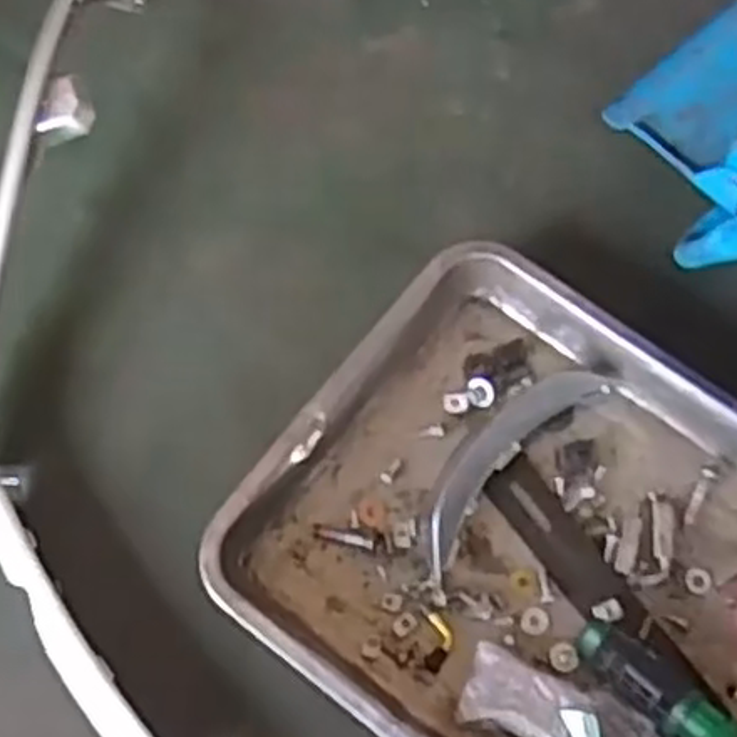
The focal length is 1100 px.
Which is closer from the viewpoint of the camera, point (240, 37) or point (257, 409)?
point (257, 409)

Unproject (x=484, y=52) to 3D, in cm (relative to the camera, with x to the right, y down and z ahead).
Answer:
(8.8, -23.9, 82.4)

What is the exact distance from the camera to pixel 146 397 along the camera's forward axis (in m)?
0.741

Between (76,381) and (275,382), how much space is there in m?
0.132

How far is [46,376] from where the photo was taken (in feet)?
2.420

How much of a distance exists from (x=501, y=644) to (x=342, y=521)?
0.123 m

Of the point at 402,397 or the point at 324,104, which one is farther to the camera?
the point at 324,104

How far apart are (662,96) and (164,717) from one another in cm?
47.6

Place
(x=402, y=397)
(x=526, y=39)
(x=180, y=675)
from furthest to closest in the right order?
1. (x=526, y=39)
2. (x=402, y=397)
3. (x=180, y=675)

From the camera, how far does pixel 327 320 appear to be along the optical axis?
0.762 m

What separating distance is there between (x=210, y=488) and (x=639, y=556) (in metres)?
0.276

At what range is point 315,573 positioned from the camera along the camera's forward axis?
0.695 metres

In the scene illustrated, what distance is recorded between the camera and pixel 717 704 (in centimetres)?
65.1

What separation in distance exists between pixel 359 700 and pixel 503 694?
0.085 m

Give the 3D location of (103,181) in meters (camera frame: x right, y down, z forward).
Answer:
(-0.188, -0.132, 0.780)

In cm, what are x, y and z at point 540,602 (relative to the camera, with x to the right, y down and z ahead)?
(10.6, 14.4, 68.4)

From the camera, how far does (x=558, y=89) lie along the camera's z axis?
0.800 m

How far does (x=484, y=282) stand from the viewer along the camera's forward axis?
740 mm

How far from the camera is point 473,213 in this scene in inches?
30.83

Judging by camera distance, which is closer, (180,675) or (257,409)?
(180,675)

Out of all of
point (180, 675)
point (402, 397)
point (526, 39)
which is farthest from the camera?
point (526, 39)

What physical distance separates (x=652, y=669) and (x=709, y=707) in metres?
0.036

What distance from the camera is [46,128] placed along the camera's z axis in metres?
0.718
